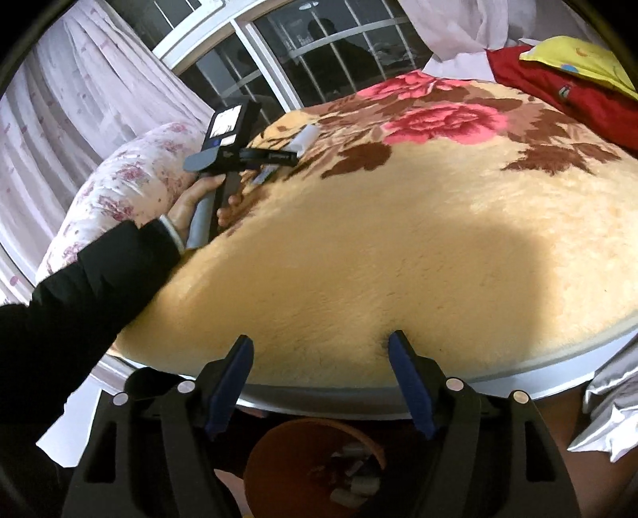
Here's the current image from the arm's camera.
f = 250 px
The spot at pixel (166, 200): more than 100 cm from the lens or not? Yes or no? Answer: no
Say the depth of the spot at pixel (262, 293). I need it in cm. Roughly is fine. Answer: That's 17 cm.
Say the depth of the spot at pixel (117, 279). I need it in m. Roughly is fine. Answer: The depth is 0.21 m.
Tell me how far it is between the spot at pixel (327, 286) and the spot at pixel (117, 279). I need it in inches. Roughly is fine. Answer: That's roughly 10 in.
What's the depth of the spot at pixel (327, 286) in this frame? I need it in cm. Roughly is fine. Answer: Around 15 cm.
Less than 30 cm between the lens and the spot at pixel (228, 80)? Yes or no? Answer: no
